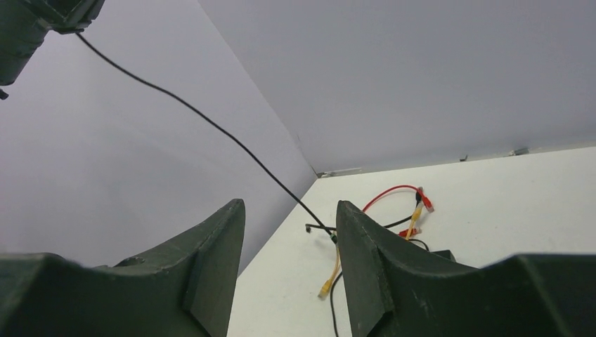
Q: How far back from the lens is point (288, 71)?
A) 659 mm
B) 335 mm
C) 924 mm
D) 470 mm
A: C
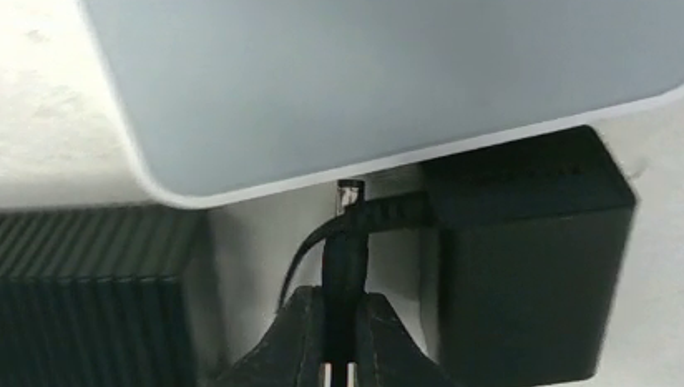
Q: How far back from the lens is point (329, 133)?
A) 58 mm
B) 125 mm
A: B
